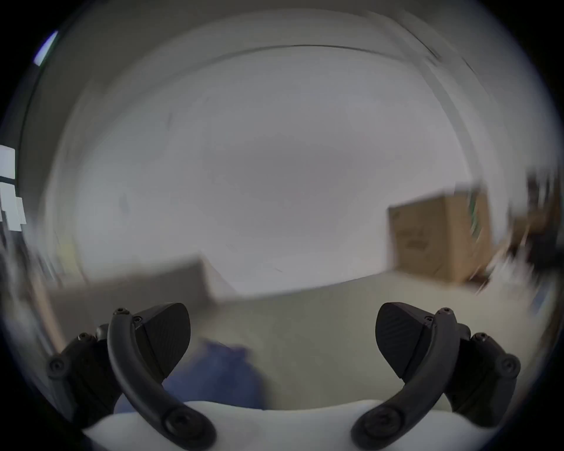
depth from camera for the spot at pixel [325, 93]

The spot at pixel [325, 93] lies at roughly 1.22 m from the camera.

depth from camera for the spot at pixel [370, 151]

The spot at pixel [370, 151] lies at roughly 1.19 m from the camera.

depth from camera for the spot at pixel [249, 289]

The spot at pixel [249, 289] lies at roughly 1.21 m from the camera.

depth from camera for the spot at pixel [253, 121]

The spot at pixel [253, 121] lies at roughly 1.25 m from the camera.

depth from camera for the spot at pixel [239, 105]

The spot at pixel [239, 105] lies at roughly 1.26 m from the camera.

